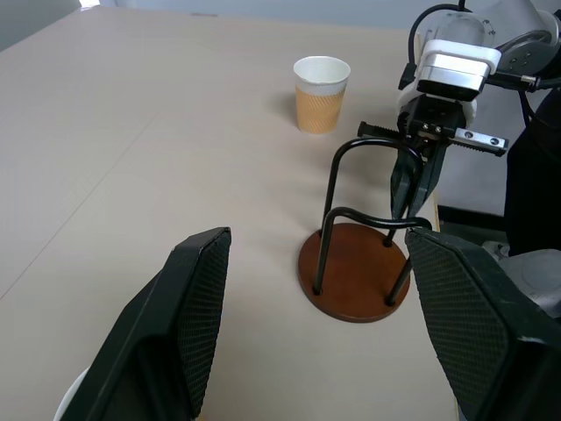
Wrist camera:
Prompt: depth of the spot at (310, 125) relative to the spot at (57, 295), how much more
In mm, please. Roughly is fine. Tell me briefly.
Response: Roughly 136 mm farther from the camera.

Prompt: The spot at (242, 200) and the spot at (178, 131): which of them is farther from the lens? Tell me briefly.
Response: The more distant is the spot at (178, 131).

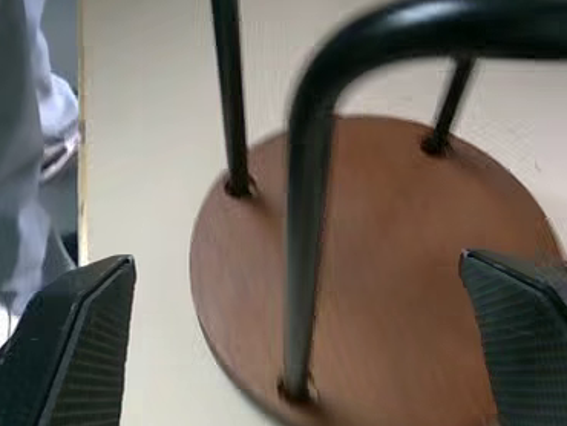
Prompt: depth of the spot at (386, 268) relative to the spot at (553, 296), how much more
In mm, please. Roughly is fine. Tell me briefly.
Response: Roughly 104 mm farther from the camera.

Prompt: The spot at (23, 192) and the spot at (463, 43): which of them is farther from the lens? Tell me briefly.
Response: The more distant is the spot at (23, 192).

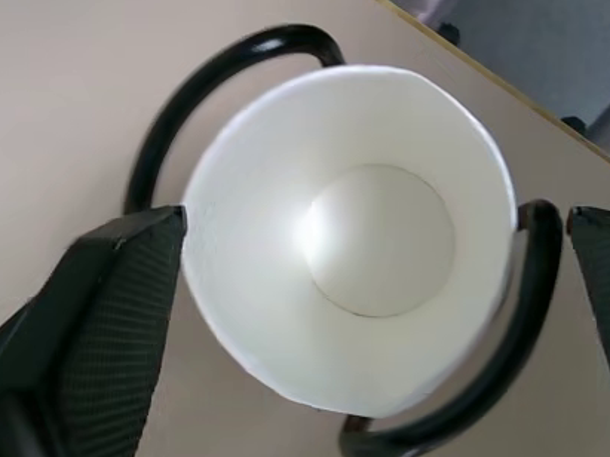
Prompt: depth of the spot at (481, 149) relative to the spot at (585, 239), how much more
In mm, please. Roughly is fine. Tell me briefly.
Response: Roughly 36 mm farther from the camera.

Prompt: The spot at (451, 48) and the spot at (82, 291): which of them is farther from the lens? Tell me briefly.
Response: The more distant is the spot at (451, 48).

